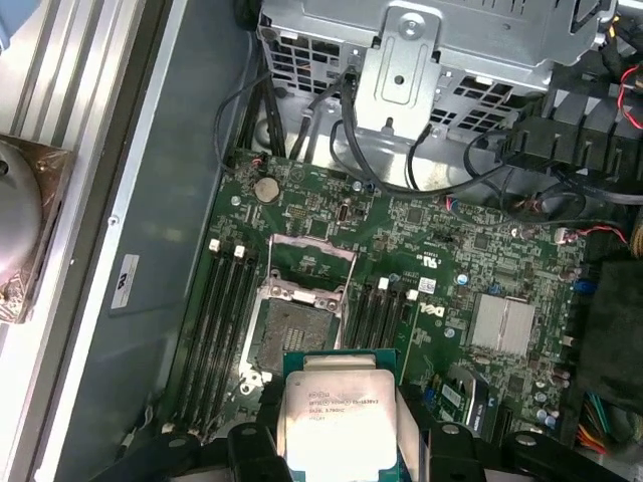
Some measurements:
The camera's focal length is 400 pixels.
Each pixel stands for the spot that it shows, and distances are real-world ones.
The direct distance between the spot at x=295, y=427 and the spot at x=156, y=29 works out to 185 mm.
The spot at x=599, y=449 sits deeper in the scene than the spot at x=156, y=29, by 96 mm.
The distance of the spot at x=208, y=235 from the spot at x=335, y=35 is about 178 mm.
